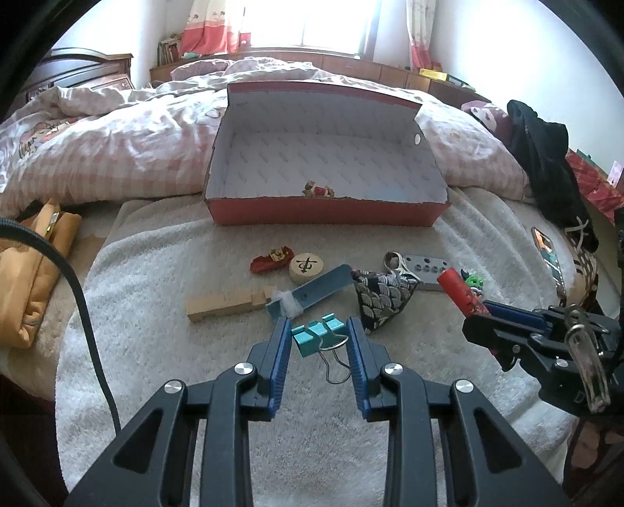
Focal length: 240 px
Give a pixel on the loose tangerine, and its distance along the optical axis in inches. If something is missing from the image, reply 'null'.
null
Is an open red box in the frame? Write 1 for yes and 0 for no.
1
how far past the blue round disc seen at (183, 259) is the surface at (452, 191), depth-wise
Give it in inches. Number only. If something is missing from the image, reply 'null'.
null
What is the depth value of the teal binder clip? Give it in inches. Number only. If something is missing from the image, reply 'null'.
4.4
Compared with the surface at (193, 397), is the surface at (448, 374) closer to the camera? Write 1 for yes and 0 for no.
0
